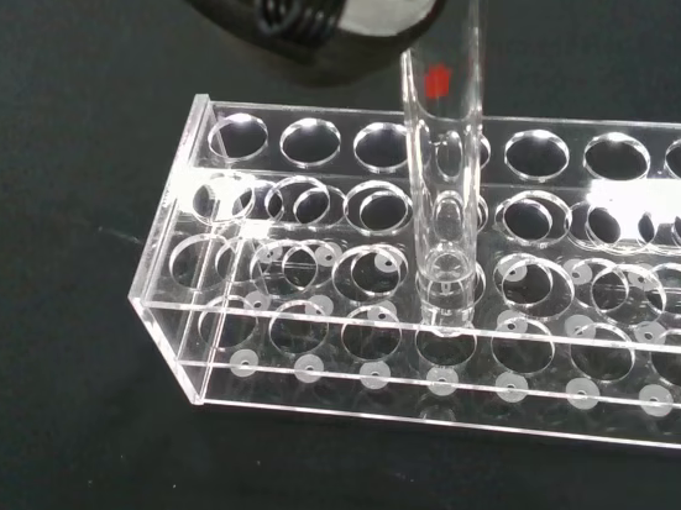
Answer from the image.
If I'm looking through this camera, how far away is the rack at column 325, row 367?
about 10.2 in
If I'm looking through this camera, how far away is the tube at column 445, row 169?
about 7.0 in
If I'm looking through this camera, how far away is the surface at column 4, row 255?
about 12.5 in
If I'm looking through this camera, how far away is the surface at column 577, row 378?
about 9.8 in
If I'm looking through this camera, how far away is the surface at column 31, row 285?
about 12.1 in
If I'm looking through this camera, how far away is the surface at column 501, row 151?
about 9.4 in
